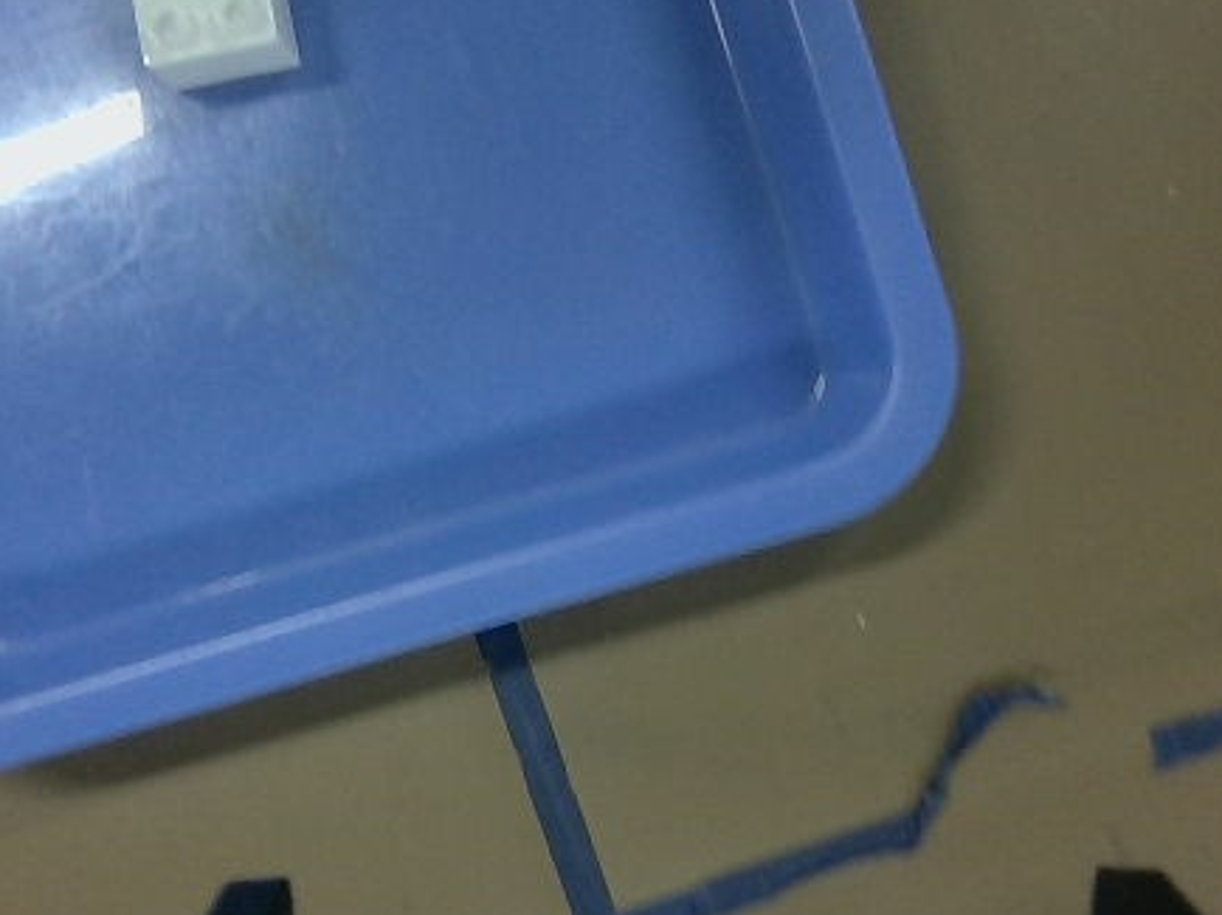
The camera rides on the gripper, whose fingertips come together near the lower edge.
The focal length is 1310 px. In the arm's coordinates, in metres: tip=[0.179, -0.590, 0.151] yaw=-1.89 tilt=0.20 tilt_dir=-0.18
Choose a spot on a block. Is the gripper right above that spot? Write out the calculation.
Block: at (209, 4)
Going straight down, the gripper lands at: (661, 732)
Offset right in the picture ≈ -0.099 m
Offset up in the picture ≈ 0.169 m
Picture right, in the arm's axes = (cos(yaw), sin(yaw)) = (cos(-1.89), sin(-1.89)) = (-0.314, -0.949)
Picture up, in the arm's axes = (-sin(yaw), cos(yaw)) = (0.949, -0.314)
Move = offset right × picture right + offset up × picture up = -0.099 × (-0.314, -0.949) + 0.169 × (0.949, -0.314) = (0.191, 0.041) m
New position = tip + move = (0.179, -0.590) + (0.191, 0.041) = (0.370, -0.549) m
Length of the move = √(0.191² + 0.041²) = 0.195 m
Lined up (within 0.02 m)? 0.195 ≥ 0.02, so no
